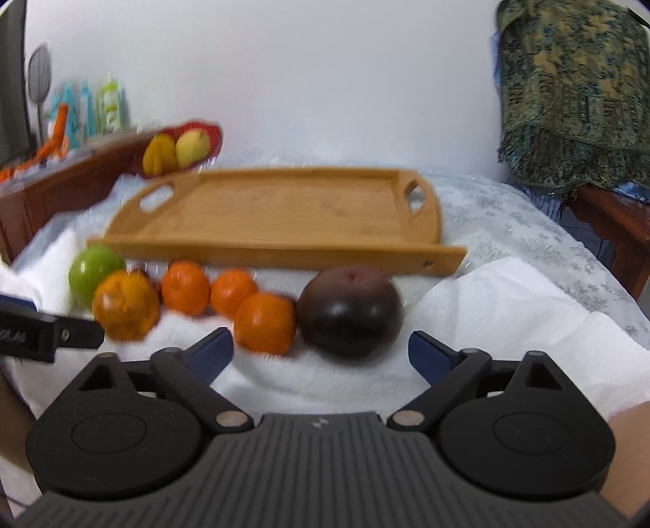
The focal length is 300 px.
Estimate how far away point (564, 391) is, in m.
0.053
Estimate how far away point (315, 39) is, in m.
0.622
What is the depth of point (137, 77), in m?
0.706
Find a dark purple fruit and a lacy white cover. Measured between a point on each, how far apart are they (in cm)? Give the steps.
Dark purple fruit: pixel (349, 311), depth ≈ 15.8 cm
Lacy white cover: pixel (508, 219), depth ≈ 33.6 cm
Difference across the image ≈ 23.9 cm
Depth difference = 33.6 − 15.8 = 17.8 cm
Distance = √(difference across the image² + depth difference²) = √(23.9² + 17.8²) = 29.8 cm
